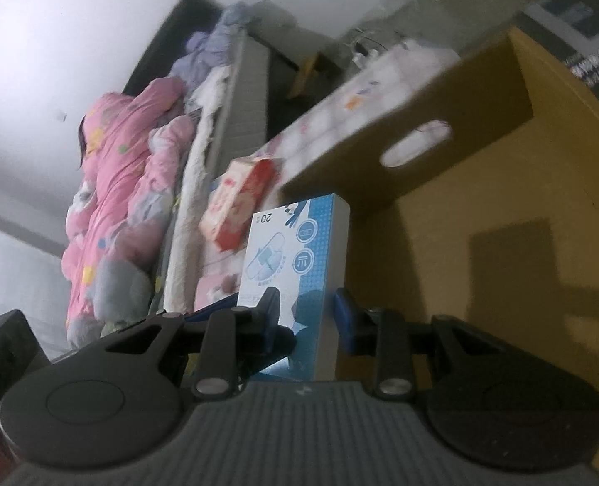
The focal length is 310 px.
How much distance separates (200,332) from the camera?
0.286 ft

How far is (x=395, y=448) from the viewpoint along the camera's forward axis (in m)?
0.042

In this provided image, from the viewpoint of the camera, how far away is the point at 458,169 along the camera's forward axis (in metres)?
0.297

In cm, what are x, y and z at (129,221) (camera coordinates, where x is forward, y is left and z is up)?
(86.8, 53.0, 6.3)

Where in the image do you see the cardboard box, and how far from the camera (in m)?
[507,177], 0.252 m

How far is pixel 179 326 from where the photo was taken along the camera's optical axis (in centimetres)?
8.3

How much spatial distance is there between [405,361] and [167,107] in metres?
1.777

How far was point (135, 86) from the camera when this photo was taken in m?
1.691

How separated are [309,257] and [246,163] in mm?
490

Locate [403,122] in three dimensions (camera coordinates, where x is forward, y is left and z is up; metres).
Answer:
(0.276, -0.101, 0.117)

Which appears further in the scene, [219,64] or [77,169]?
[77,169]

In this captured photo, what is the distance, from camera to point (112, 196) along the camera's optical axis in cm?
136.2

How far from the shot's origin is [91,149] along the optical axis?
1440 millimetres

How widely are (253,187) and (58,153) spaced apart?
2.955 metres

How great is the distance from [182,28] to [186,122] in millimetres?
852

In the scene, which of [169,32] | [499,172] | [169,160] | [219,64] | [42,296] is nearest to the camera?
[499,172]

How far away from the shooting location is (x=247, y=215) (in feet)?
1.993

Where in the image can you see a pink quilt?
[113, 202]

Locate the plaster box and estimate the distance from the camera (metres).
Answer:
[295, 269], 0.149 metres

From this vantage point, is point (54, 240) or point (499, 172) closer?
point (499, 172)
